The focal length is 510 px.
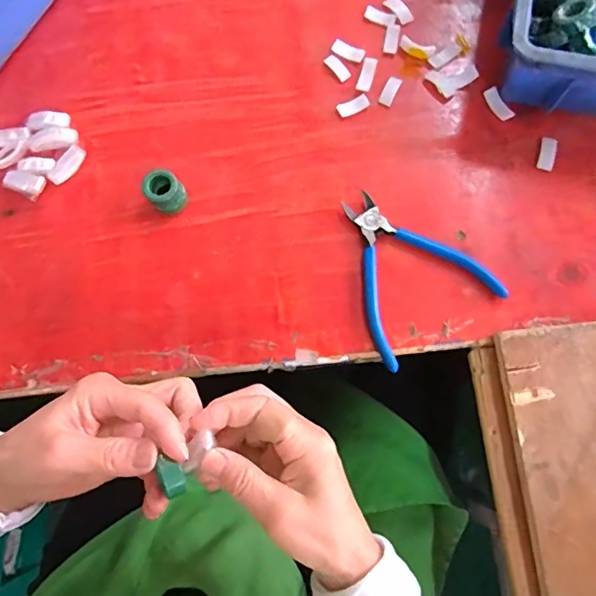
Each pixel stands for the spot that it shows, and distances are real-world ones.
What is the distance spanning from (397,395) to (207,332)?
239 mm

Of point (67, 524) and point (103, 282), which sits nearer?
point (103, 282)

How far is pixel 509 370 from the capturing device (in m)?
0.403

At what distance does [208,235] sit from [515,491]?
32.4 centimetres

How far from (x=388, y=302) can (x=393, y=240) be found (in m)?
0.056

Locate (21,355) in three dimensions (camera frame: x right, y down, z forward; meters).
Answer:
(-0.232, 0.049, 0.427)

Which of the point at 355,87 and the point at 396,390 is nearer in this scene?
the point at 355,87

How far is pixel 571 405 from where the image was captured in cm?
39.4

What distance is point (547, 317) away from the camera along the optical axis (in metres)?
0.423

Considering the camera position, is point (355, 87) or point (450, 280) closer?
point (450, 280)

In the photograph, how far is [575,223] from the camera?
1.447 feet

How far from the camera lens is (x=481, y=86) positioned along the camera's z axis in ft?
1.567

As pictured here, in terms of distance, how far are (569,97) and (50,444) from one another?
0.476m

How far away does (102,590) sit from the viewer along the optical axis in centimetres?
40.5

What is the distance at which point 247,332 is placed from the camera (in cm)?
42.8

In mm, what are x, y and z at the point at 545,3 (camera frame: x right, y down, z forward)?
(216, -257, 445)

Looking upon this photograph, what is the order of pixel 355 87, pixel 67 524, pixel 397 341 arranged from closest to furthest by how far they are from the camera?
pixel 397 341, pixel 355 87, pixel 67 524

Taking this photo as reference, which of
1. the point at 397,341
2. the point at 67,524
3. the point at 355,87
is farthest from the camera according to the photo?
the point at 67,524

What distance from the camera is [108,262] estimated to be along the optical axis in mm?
446

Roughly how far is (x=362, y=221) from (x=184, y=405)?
216 mm

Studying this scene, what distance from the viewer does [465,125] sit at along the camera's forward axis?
0.466 metres

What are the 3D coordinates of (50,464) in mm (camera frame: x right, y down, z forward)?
(-142, 95, 292)

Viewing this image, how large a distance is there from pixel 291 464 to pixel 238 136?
12.01 inches
